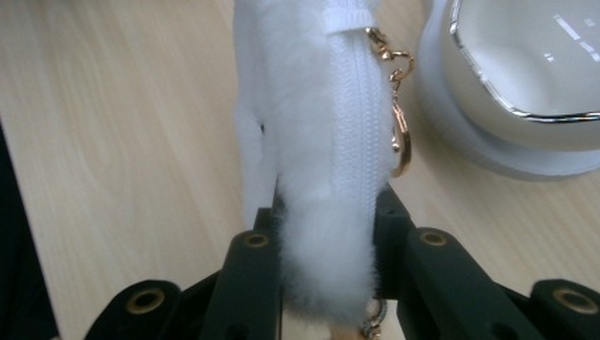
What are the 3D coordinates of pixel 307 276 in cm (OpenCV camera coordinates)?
(0.2, 2.6, 7.6)

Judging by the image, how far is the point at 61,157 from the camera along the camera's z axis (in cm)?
22.9

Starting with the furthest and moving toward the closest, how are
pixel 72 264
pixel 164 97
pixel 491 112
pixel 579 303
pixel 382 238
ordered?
pixel 164 97 > pixel 72 264 > pixel 491 112 > pixel 382 238 > pixel 579 303

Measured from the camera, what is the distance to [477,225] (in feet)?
0.707

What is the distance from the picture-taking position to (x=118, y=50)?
0.253m

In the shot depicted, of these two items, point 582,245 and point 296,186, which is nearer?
point 296,186

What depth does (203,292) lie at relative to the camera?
0.065 m

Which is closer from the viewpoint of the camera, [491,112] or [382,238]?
[382,238]

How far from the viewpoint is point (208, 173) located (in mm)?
226

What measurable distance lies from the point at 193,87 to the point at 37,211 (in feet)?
0.469

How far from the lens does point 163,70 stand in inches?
9.78

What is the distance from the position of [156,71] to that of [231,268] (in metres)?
0.235

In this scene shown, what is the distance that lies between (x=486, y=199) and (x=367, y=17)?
0.196 meters

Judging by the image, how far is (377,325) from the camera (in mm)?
196

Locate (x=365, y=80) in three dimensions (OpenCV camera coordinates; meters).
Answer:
(0.017, -0.022, 0.077)

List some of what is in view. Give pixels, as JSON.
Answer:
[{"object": "gold clasp", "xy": [396, 91]}]

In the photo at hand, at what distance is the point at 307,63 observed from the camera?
0.266ft

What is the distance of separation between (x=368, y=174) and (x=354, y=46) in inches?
1.29
